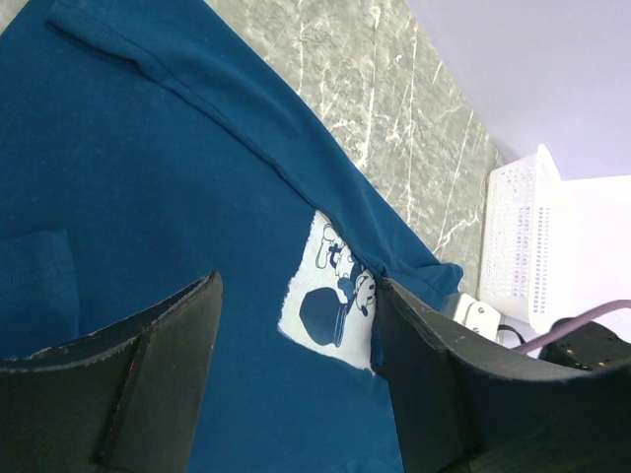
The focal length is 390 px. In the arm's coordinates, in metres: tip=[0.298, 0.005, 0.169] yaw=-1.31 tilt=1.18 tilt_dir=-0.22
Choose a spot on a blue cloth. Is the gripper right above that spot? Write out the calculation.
Blue cloth: pixel (156, 145)
Going straight down, the gripper lands at: (130, 277)
Offset right in the image ≈ 0.013 m
Offset up in the image ≈ 0.092 m
Image right, in the arm's axes = (cos(yaw), sin(yaw)) = (cos(-1.31), sin(-1.31)) = (0.258, -0.966)
Image up, in the arm's axes = (-sin(yaw), cos(yaw)) = (0.966, 0.258)
Move = offset right × image right + offset up × image up = 0.013 × (0.258, -0.966) + 0.092 × (0.966, 0.258) = (0.092, 0.011) m
New position = tip + move = (0.298, 0.005) + (0.092, 0.011) = (0.390, 0.016) m
Length of the move = √(0.092² + 0.011²) = 0.093 m
Lined up (within 0.02 m)? 0.093 ≥ 0.02, so no
